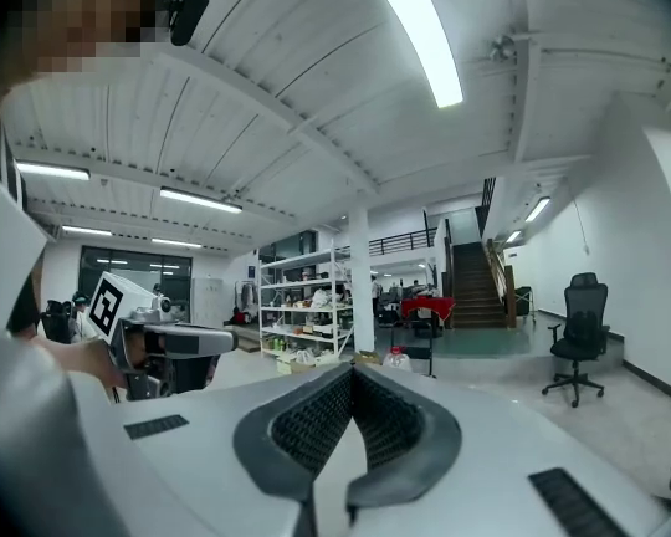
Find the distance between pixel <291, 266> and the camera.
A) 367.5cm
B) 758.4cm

A

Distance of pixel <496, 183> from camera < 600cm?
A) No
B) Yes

B

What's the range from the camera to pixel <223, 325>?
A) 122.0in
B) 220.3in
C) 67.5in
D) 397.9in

B

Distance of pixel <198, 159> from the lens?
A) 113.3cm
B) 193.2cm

B

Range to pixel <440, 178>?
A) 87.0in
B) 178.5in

A

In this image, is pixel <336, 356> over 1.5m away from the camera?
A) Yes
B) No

A

